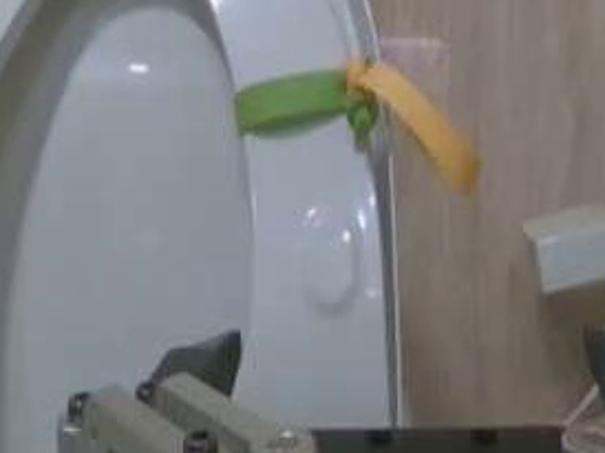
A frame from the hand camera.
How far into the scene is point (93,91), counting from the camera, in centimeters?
Approx. 51.5 centimeters.
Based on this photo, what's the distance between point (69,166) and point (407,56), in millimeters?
Approx. 384 millimeters.
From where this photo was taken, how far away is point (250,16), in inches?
Approx. 18.3 inches.
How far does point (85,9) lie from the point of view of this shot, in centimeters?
Approx. 51.6 centimeters.
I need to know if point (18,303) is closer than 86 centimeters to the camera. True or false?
True.
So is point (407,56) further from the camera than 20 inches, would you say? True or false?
True.
